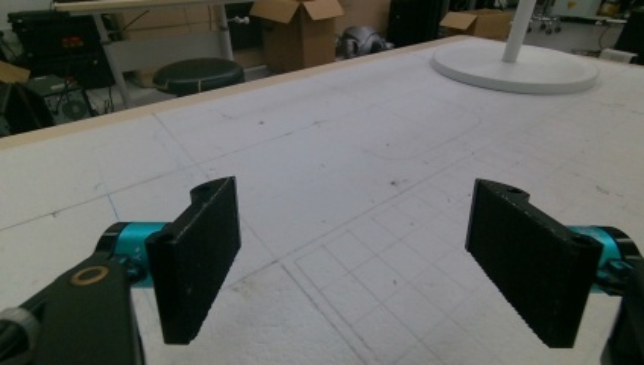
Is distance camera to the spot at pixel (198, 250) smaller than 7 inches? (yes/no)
yes
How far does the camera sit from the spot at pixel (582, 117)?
34.6 centimetres
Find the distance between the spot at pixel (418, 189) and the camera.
24.0 centimetres
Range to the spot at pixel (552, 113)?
35.6 centimetres
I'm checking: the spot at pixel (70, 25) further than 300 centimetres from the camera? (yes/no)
no
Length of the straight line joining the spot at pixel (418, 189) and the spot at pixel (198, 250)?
19.0 centimetres
